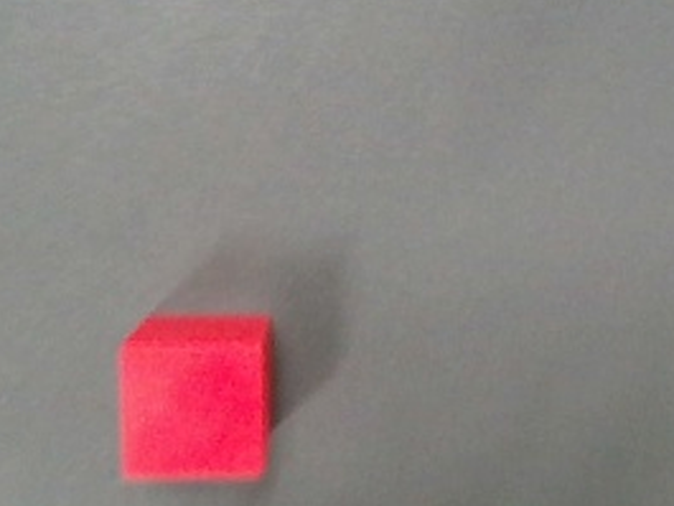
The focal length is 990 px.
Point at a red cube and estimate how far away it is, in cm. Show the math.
Location: (192, 369)
Endpoints: (120, 397), (268, 397)
Size in the image = 268 − 120 = 148 px
True size ≈ 3.5 cm
Distance = focal length × true size / size in the image = 990 × 3.5 / 148 = 23.4 cm
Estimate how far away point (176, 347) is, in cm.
23.6
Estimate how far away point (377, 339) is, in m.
0.279
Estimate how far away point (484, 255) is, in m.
0.278
